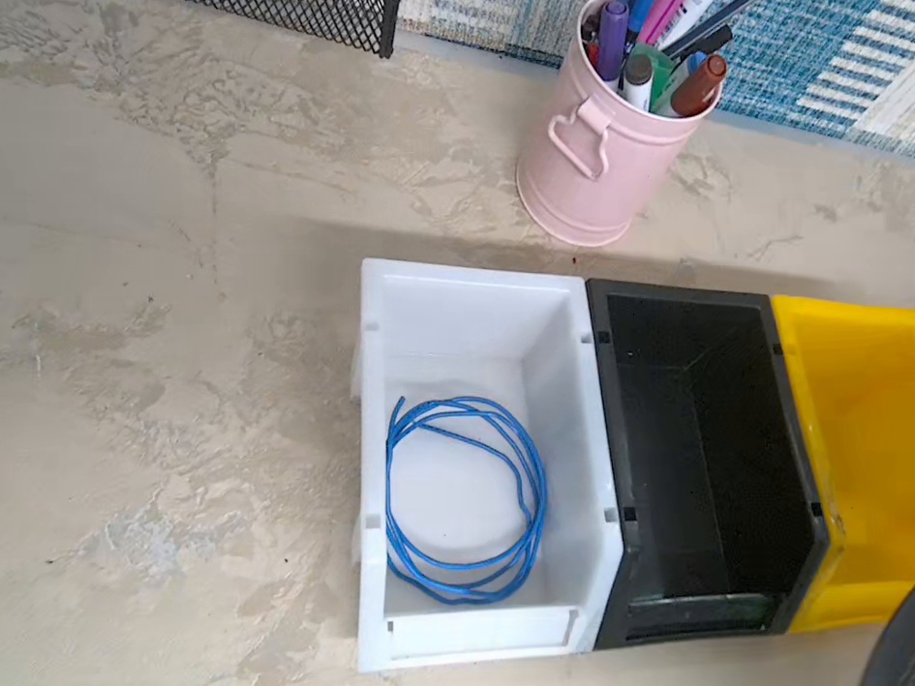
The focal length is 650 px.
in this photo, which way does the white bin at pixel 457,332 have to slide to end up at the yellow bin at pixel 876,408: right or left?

Right

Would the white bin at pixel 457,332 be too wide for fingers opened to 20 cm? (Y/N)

N

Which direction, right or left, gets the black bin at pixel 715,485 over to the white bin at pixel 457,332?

Left

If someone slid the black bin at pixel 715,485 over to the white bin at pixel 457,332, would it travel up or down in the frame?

Up

